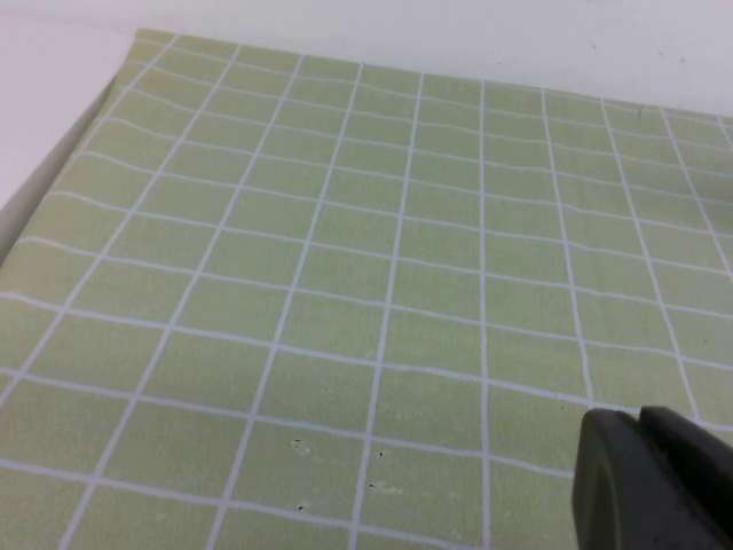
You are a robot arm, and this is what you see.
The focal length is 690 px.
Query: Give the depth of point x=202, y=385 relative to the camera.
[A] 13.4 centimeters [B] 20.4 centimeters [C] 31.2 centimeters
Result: [C] 31.2 centimeters
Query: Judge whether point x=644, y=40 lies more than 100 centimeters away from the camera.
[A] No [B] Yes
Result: [A] No
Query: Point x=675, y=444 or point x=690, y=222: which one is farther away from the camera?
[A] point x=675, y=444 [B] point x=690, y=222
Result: [B] point x=690, y=222
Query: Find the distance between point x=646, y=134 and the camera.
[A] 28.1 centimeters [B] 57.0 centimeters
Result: [B] 57.0 centimeters
